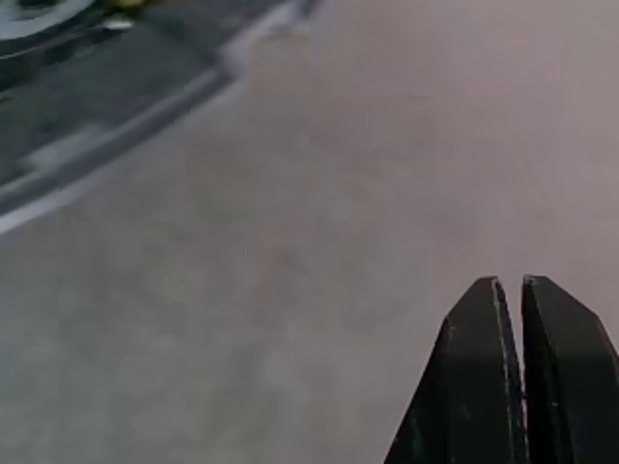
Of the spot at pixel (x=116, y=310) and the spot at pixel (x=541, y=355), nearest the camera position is the spot at pixel (x=541, y=355).
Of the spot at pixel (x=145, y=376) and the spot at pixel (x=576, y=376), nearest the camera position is the spot at pixel (x=576, y=376).
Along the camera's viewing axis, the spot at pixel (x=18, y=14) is 13.7 cm out.
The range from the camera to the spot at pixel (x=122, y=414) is 13.4 cm.
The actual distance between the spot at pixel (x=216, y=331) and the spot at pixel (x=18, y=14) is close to 6.4 cm.
